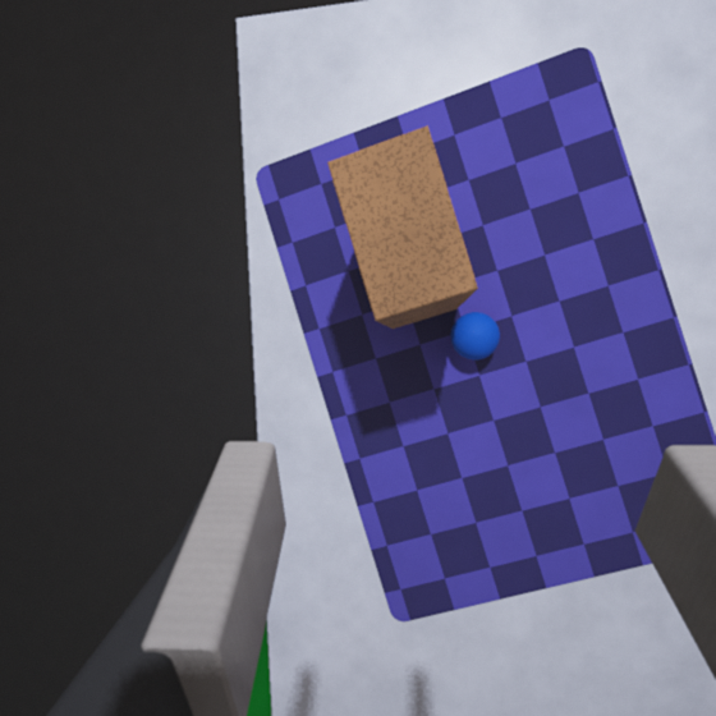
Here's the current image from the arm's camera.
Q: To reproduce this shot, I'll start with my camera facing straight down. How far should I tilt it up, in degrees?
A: Roughly 8°.
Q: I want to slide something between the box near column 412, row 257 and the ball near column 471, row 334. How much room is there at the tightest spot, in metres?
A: Roughly 0.008 metres.
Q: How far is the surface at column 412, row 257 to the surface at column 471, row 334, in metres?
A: Roughly 0.149 metres.
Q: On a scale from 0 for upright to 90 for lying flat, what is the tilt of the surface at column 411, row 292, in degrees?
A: Roughly 90°.
